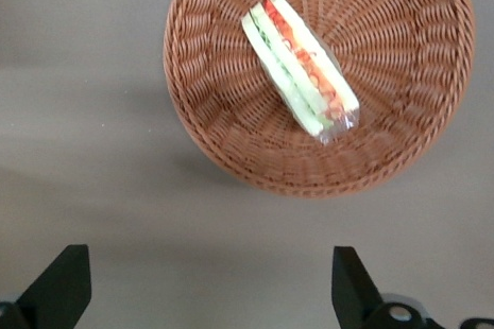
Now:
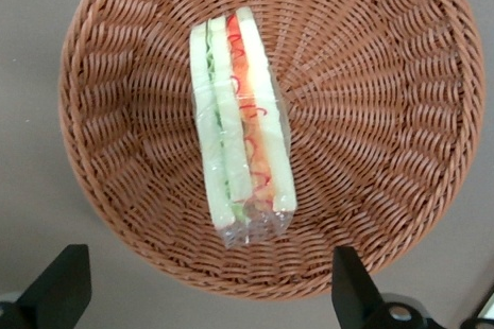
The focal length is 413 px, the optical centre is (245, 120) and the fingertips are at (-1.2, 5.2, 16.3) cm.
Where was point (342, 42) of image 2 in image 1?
out of view
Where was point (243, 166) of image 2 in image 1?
[315, 92]
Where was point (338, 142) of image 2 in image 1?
[373, 59]
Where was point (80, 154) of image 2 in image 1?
[200, 133]
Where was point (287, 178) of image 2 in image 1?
[347, 89]
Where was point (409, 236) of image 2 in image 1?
[449, 104]
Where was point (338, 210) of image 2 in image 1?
[392, 109]
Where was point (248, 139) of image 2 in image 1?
[311, 74]
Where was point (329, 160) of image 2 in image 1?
[372, 75]
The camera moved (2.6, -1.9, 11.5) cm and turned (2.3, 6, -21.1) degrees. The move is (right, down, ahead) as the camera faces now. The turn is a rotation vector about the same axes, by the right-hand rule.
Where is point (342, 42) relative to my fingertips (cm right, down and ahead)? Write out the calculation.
Same point in image 1: out of view, so can't triangulate
Estimated depth ≈ 30.9 cm
Right of the camera = (x - centre x) * depth / focal length = (342 - 245) * 30.9 / 413 = 7.3 cm
Down from the camera = (y - centre y) * depth / focal length = (42 - 120) * 30.9 / 413 = -5.8 cm
From the fingertips = (right, down, depth) - fingertips = (7.3, -5.8, 30.9) - (-1.2, 5.2, 16.3) = (8.5, -11.0, 14.6) cm
Between the fingers? no
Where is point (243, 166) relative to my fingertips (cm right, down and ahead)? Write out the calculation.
Same point in image 1: (315, 92)
Lens distortion: small
Corrected for the turn = (315, 92) rotated by (-2.3, -6, 21.1) degrees = (274, 127)
Disparity in y = 127 - 166 = -39 px
Pixels from centre = 127 - 120 = 7 px
Depth = (focal length * move down - pixels from centre * move ahead) / disparity = (413 * (-1.9) - 7 * 11.5) / (-39) = (-784.7 - 80.5) / (-39) = -865.2 / (-39) = 22.2 cm
Right of the camera = (x - centre x) * depth / focal length = (243 - 245) * 22.2 / 413 = -0.1 cm
Down from the camera = (y - centre y) * depth / focal length = (166 - 120) * 22.2 / 413 = 2.5 cm
From the fingertips = (right, down, depth) - fingertips = (-0.1, 2.5, 22.2) - (-1.2, 5.2, 16.3) = (1.1, -2.7, 5.9) cm
Between the fingers? no
